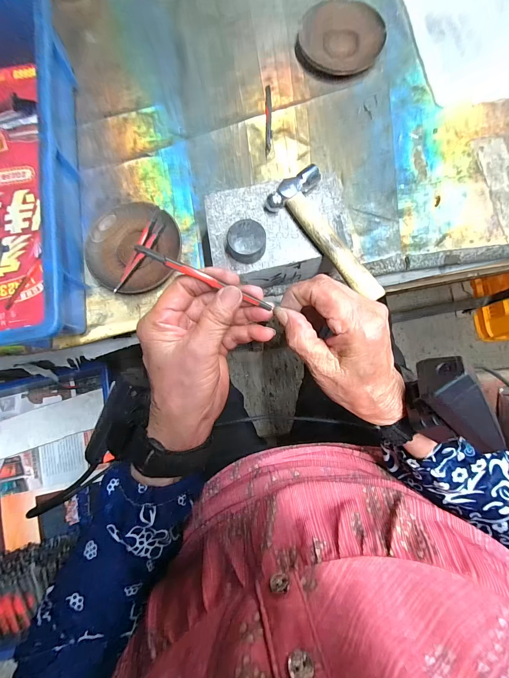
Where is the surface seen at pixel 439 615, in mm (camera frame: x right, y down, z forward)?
(92, 138, 141)

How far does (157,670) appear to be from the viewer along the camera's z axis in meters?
0.148

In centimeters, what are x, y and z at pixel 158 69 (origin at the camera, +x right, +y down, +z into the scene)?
(-13.5, -38.0, 39.8)

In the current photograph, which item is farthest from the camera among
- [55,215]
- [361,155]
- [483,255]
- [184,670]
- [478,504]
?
[361,155]

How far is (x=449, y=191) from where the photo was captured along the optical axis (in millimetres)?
362

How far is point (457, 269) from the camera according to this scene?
0.350 m

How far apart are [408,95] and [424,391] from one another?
16.94 inches

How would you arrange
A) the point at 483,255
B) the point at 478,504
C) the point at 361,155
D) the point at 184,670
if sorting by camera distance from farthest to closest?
the point at 361,155 → the point at 483,255 → the point at 478,504 → the point at 184,670

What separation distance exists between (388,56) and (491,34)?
0.489ft

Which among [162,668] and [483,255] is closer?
[162,668]

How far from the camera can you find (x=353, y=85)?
38.6 centimetres

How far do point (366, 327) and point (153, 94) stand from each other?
449 millimetres

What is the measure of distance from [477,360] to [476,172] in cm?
71.7

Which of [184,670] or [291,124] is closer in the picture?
[184,670]

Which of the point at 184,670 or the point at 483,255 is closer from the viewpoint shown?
the point at 184,670

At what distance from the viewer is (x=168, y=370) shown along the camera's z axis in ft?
0.613

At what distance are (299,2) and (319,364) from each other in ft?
1.791

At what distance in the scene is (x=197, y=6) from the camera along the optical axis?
16.28 inches

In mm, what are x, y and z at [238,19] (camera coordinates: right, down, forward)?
(-23, -461, 407)

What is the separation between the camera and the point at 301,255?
11.45 inches

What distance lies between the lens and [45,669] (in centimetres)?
18.8

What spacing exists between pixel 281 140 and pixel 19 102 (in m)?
0.365

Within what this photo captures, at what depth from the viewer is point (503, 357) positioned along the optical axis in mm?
881
